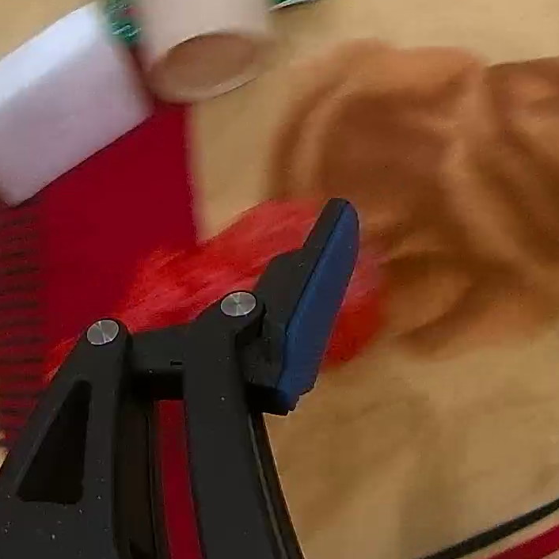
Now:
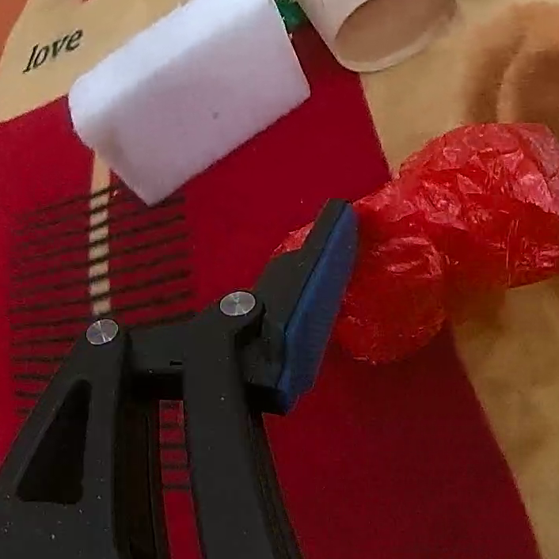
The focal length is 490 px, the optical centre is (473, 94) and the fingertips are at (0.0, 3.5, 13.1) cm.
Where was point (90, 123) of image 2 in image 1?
out of view
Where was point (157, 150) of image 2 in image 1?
[19, 159]
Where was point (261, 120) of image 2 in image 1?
[102, 139]
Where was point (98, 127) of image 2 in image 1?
out of view
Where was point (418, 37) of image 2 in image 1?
[242, 71]
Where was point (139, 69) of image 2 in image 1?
[5, 88]
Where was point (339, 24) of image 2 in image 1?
[156, 65]
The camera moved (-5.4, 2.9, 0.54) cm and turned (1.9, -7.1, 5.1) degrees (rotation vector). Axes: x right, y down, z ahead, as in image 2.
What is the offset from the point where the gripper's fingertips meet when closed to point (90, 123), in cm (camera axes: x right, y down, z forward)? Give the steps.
Same point in image 1: out of view, so can't triangulate
Depth: about 12.8 cm
Right of the camera: about -13.0 cm
Down from the camera: about 1.0 cm
From the fingertips = (right, down, depth) - fingertips = (-13.0, 1.0, 12.8) - (0.0, 3.5, 13.1) = (-13.0, -2.5, -0.3) cm
If I closed now, would that point be between the fingertips? no
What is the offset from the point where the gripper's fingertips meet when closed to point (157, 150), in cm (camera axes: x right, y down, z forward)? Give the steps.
Same point in image 1: (19, 159)
Lens distortion: too large to triangulate
Depth: about 15.2 cm
Right of the camera: about -11.6 cm
Down from the camera: about 2.1 cm
From the fingertips = (right, down, depth) - fingertips = (-11.6, 2.1, 15.2) - (0.0, 3.5, 13.1) = (-11.6, -1.4, 2.1) cm
If I closed now, would that point be between the fingertips? no
